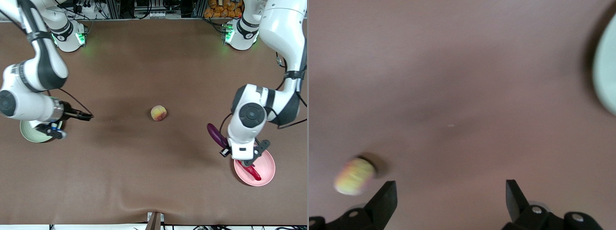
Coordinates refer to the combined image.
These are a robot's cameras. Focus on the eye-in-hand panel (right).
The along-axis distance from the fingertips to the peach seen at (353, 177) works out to 0.206 metres.
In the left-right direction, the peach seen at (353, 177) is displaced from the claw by 0.212 metres left.
